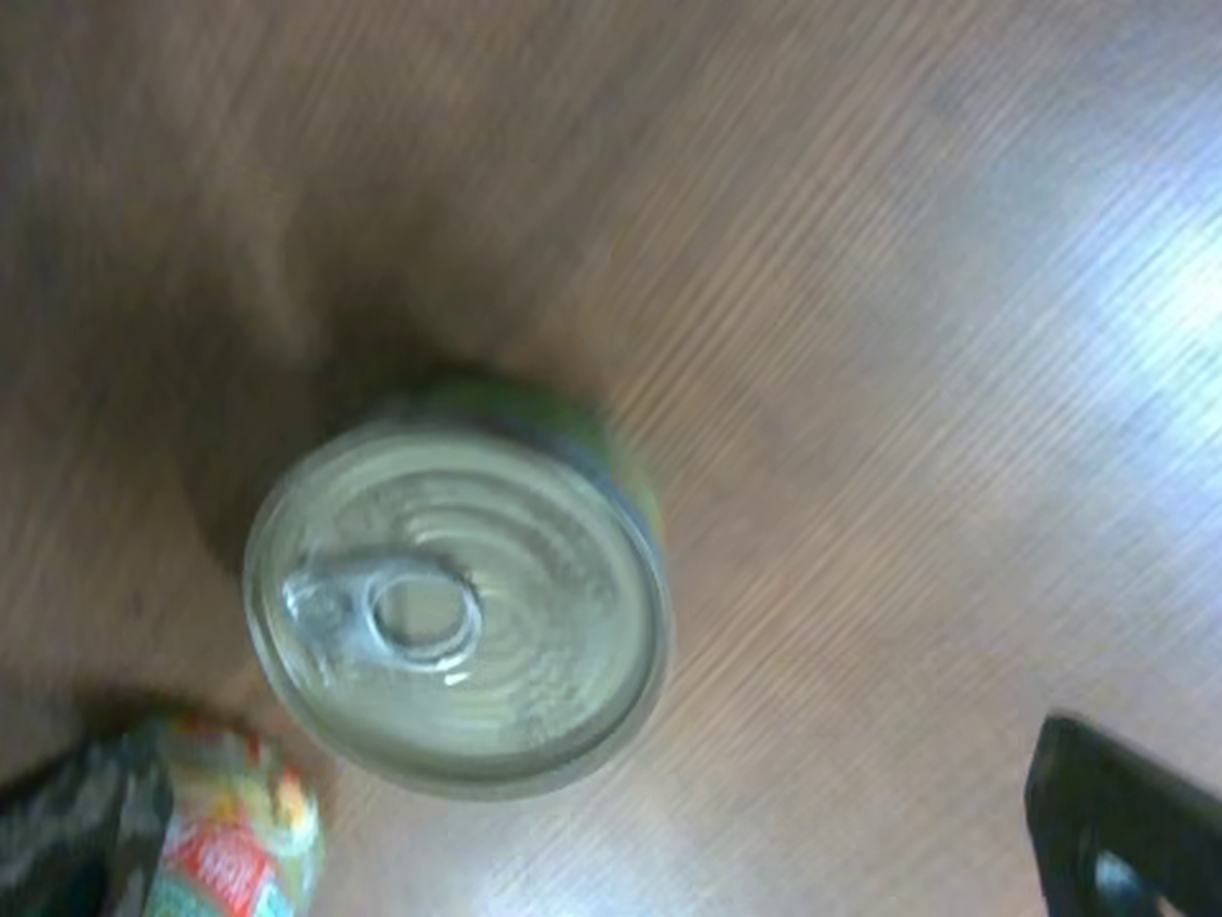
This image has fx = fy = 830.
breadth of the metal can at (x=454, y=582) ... 74 mm
